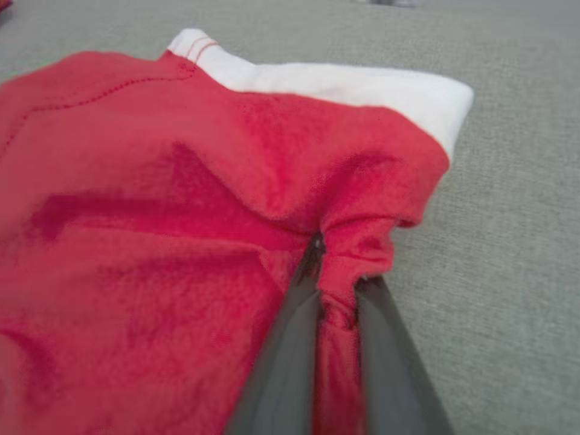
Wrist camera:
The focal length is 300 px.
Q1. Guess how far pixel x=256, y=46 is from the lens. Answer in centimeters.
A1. The range from the camera to pixel x=256, y=46 is 20.7 centimeters.

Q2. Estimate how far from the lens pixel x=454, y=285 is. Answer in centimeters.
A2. The range from the camera to pixel x=454, y=285 is 10.5 centimeters.

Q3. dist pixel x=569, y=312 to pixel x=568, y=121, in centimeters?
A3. The straight-line distance between pixel x=569, y=312 and pixel x=568, y=121 is 10.0 centimeters.

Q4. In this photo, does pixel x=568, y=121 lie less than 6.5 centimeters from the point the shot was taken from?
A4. No.

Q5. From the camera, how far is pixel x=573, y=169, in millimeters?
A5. Pixel x=573, y=169 sits 117 millimeters from the camera.

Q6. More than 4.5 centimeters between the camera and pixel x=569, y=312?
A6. Yes.

